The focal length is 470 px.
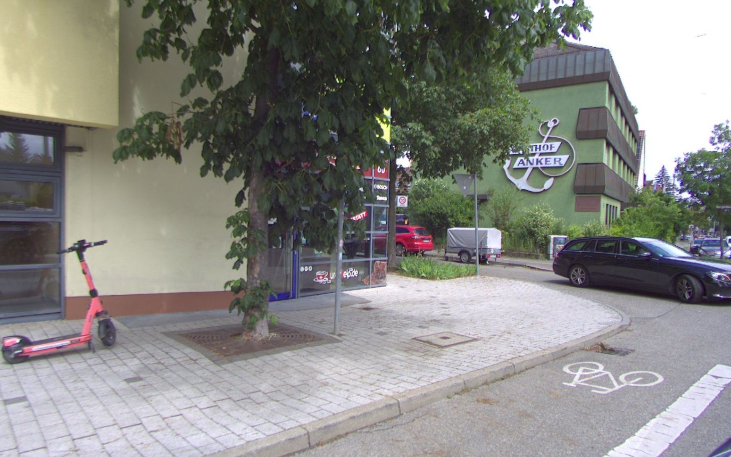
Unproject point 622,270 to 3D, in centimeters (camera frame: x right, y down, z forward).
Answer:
(675, 108, 1277)

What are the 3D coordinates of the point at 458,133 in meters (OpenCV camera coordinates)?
(2.73, -2.69, 13.99)

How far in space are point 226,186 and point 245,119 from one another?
3.05 m

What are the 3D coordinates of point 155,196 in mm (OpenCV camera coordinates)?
(-3433, -507, 7477)

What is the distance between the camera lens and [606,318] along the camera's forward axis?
8678mm

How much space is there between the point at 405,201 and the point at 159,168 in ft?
63.9

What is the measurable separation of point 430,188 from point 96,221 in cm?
2305

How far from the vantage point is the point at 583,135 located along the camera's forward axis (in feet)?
85.1

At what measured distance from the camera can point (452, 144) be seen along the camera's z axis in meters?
16.3

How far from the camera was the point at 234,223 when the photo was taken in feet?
20.4

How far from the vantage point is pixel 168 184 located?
764 cm

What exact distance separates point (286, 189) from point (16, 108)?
3.44 m

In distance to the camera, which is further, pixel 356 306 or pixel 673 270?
pixel 673 270

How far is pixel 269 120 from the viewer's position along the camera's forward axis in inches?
214

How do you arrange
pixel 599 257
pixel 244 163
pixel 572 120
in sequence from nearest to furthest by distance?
pixel 244 163 → pixel 599 257 → pixel 572 120

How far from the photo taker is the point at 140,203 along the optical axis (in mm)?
7294

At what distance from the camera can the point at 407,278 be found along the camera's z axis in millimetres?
13414

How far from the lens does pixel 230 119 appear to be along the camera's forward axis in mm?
5595

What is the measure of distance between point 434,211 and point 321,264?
660 inches

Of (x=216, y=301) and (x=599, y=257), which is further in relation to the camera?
(x=599, y=257)

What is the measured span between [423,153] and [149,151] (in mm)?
9836

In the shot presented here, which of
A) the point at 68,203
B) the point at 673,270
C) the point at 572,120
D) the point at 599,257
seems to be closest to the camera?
the point at 68,203

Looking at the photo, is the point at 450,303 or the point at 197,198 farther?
the point at 450,303
